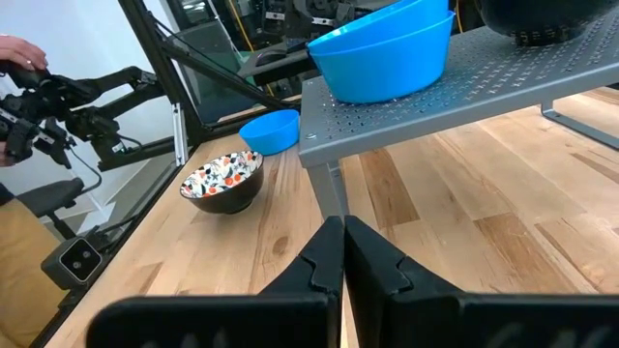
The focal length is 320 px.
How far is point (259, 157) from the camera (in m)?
0.45
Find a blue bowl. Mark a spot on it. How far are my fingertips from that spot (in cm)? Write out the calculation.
Where the fingertips would meet: at (343, 229), depth ≈ 10.9 cm
Blue bowl: at (374, 72), depth ≈ 23.2 cm
Forward = object depth − fingertip depth = 23.2 − 10.9 = 12.3 cm
Right of the fingertips ≈ 3.5 cm
Down from the fingertips ≈ -9.5 cm
Straight-line distance = √(forward² + right² + down²) = √(12.3² + 3.5² + (-9.5)²) = 15.9 cm
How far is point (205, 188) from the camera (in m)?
0.47
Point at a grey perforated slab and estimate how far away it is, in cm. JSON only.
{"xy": [501, 77], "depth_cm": 22.8}
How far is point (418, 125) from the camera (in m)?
0.21
